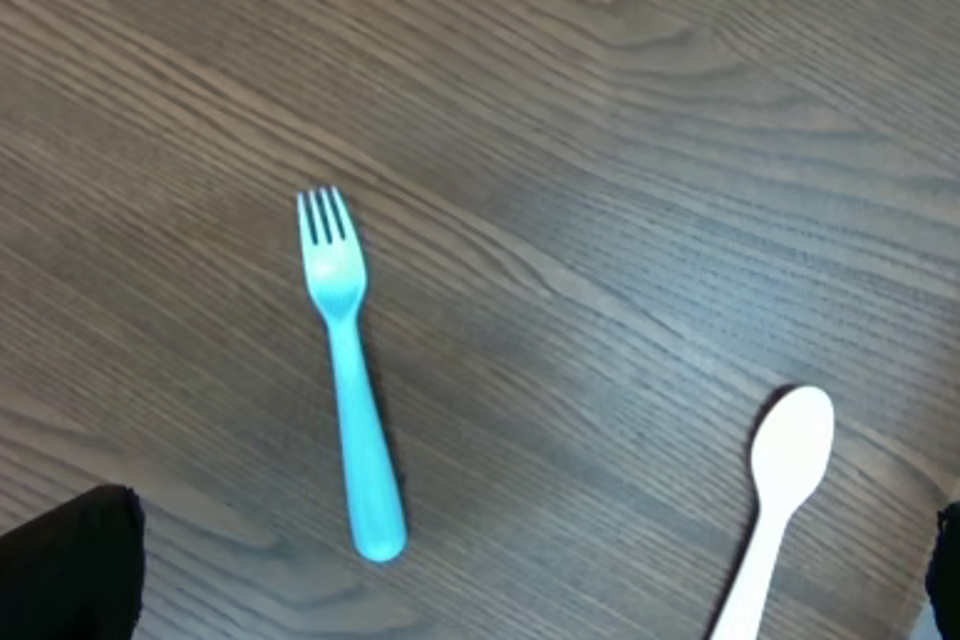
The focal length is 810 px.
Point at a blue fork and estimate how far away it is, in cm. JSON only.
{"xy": [328, 239], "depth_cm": 34.5}
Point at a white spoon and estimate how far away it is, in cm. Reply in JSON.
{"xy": [792, 447], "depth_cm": 34.6}
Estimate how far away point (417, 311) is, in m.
0.35
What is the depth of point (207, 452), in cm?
34.4
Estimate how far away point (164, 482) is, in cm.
34.2
